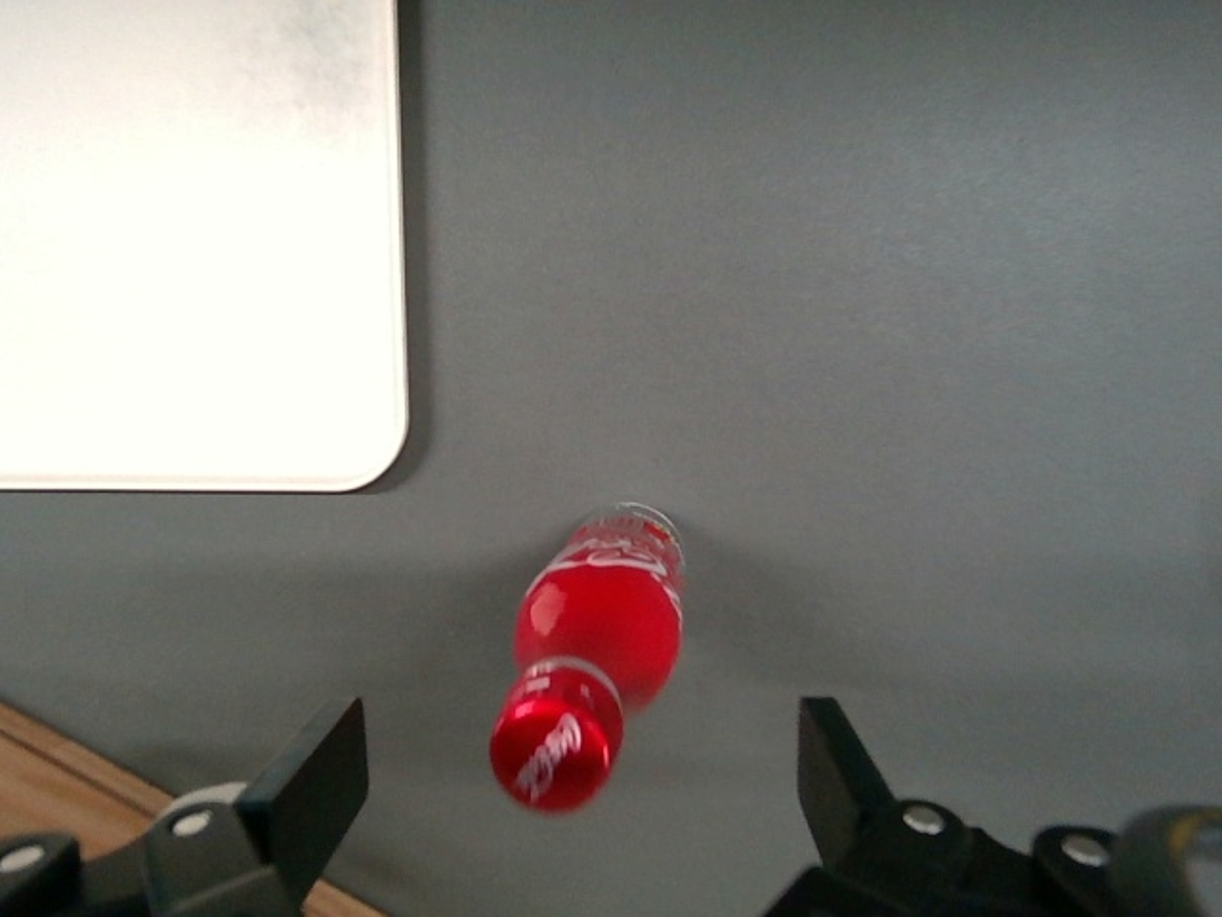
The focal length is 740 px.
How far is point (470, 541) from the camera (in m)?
0.344
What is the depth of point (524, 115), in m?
0.324
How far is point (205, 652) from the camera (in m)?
0.360
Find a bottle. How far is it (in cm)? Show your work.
Position in the image: (600, 616)
Endpoints: (514, 640), (669, 674)
Apparent size = √((669 - 514)² + (674 - 640)²) = 159 px
Physical size ≈ 4.6 cm
Depth = focal length · physical size / apparent size = 740 · 4.6 / 159 = 21.4 cm
